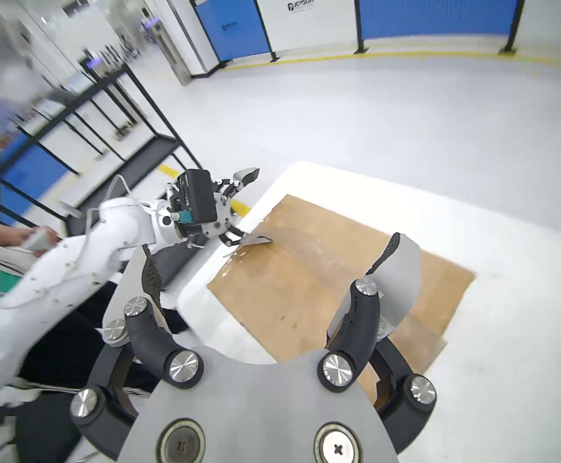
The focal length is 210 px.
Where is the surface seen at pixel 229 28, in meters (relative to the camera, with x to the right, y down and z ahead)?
(-0.589, -3.254, 3.216)

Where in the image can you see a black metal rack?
(132, 113)

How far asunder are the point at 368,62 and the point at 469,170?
186.5 cm

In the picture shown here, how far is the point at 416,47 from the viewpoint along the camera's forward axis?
201.4cm

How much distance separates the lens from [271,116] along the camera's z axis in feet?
7.57

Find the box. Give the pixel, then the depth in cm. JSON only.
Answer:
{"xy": [334, 281], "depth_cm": 30.6}

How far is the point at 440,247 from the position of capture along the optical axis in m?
0.42

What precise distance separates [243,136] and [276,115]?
44.2cm

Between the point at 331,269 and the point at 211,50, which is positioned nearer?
the point at 331,269

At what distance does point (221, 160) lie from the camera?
7.126 feet

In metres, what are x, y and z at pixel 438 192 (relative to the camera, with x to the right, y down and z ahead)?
(1.017, -0.214, 1.172)

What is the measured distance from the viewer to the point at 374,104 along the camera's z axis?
1802 millimetres

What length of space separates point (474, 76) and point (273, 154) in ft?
6.08

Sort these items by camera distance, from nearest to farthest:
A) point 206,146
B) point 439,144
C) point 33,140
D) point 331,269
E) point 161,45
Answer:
point 331,269, point 33,140, point 439,144, point 206,146, point 161,45

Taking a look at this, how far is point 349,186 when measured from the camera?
1.903ft

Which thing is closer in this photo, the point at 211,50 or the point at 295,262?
the point at 295,262

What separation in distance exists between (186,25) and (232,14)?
0.88 metres

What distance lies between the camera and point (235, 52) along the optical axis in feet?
11.58

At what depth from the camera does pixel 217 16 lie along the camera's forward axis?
3152mm
